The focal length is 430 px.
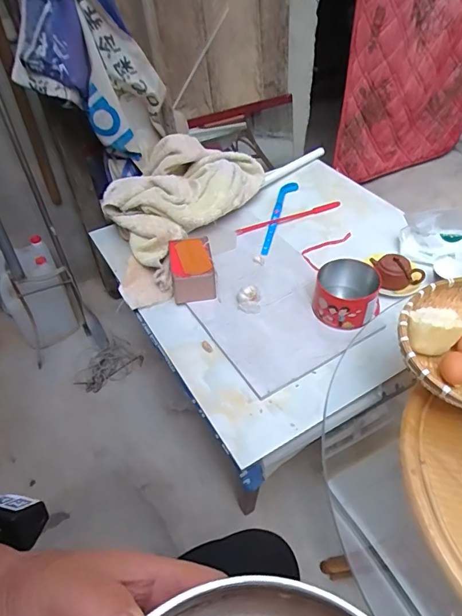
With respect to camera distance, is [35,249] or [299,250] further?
[35,249]

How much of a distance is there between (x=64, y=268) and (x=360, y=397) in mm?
979

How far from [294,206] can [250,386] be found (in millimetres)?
667

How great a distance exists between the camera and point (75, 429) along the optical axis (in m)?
1.328

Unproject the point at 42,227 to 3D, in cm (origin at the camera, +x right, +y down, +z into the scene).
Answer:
(-61.5, -26.3, 140.8)

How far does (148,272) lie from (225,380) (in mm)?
365

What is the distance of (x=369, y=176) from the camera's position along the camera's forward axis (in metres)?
2.167

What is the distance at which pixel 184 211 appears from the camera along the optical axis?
112.4 centimetres

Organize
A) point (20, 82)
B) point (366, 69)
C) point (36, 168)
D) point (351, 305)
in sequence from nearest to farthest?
point (351, 305) < point (20, 82) < point (36, 168) < point (366, 69)

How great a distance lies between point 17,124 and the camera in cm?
127.0

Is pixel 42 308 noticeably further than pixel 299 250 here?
Yes

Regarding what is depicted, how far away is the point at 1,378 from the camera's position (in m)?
1.396

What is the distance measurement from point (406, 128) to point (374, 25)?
0.577 metres

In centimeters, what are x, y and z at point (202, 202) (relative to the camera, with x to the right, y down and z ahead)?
(-7.6, -28.1, 115.2)

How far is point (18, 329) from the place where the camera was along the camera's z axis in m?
1.466

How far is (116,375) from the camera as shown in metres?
1.423

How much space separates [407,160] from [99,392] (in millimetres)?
1899

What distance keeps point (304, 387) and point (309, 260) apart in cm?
37.9

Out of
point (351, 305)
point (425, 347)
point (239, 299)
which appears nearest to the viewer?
point (425, 347)

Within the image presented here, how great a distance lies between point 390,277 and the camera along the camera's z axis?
0.998m

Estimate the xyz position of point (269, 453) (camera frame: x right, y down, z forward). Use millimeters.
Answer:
(66, 251, 744)

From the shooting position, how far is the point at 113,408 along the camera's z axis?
4.503 ft
